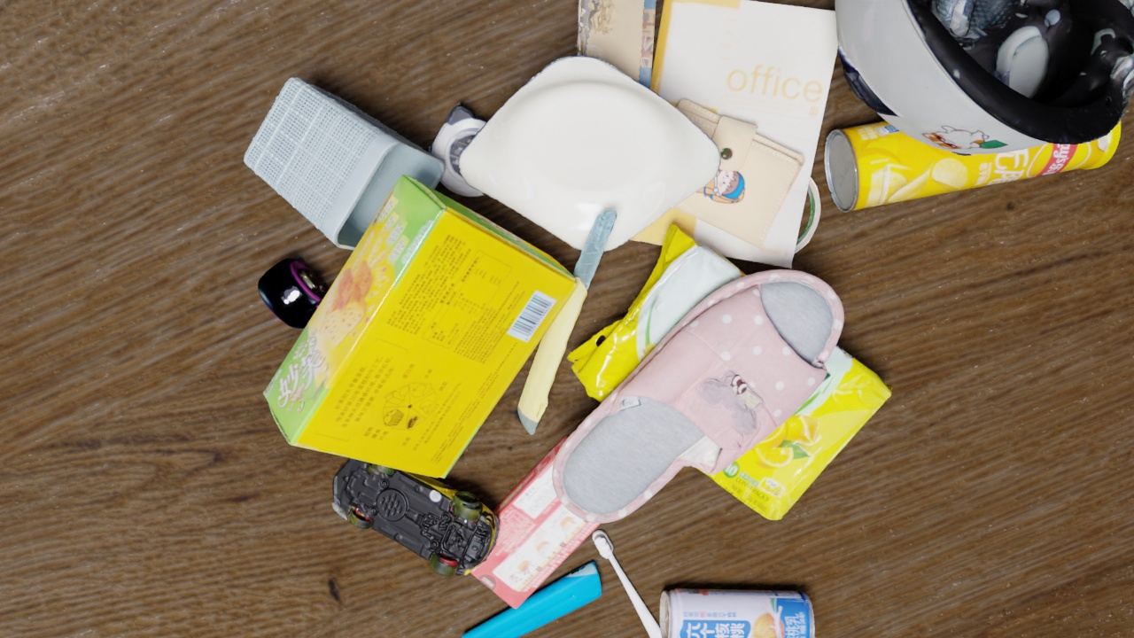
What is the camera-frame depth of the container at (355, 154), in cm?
62.8
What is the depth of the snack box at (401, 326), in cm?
64.2
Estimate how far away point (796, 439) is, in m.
0.665
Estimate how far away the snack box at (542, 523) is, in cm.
74.4
